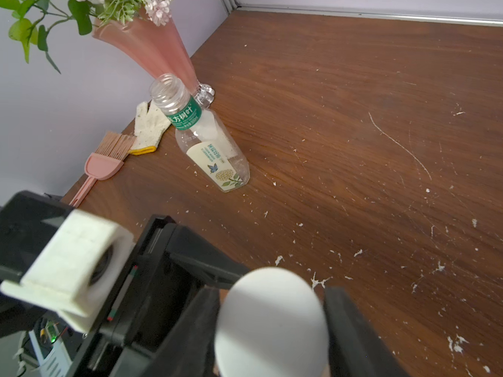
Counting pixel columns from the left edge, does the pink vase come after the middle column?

no

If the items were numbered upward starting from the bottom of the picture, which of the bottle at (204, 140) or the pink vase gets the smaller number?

the bottle

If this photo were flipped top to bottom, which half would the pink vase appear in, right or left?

left

